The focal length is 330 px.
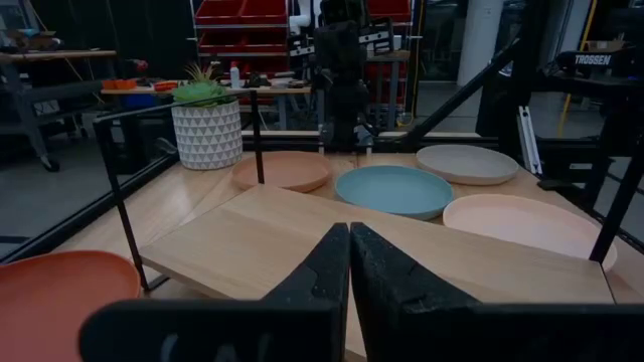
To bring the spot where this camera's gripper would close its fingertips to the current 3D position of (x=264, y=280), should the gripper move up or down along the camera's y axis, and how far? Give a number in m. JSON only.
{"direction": "down", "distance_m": 0.066}

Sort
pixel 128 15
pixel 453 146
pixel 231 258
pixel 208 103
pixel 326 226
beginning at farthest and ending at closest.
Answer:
1. pixel 128 15
2. pixel 453 146
3. pixel 208 103
4. pixel 326 226
5. pixel 231 258

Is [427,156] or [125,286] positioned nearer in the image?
[125,286]

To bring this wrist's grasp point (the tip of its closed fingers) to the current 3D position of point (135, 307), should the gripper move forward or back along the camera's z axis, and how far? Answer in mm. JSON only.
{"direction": "back", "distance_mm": 75}

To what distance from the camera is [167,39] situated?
3.652 m

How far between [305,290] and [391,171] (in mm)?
609

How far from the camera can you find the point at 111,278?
0.347 meters

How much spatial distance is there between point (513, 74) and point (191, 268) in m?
0.738

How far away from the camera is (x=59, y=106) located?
3468 millimetres

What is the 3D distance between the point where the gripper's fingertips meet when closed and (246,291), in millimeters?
197

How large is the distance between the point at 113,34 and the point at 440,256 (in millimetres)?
4360

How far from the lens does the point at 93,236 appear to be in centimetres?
44.7

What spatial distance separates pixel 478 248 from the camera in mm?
340

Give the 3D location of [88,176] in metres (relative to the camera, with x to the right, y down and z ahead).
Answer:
(-2.289, -0.076, 3.122)

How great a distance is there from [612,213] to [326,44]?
449 mm

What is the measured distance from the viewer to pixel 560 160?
0.740 meters

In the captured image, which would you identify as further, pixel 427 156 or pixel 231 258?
pixel 427 156

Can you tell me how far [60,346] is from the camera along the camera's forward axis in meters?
0.275

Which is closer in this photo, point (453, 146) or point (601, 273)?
point (601, 273)

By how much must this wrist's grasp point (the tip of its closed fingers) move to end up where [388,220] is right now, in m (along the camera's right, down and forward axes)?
(0.067, 0.024, 0.280)

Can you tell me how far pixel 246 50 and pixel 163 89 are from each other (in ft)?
3.425

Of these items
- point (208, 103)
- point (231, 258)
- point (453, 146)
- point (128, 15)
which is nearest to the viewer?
point (231, 258)

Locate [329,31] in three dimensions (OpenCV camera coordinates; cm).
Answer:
(0.8, -25.4, 54.0)

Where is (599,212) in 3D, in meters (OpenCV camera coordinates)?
(0.444, 0.046, 0.520)

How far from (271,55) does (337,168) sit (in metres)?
3.254

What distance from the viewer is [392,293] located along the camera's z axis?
0.062m

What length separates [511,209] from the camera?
0.527 m
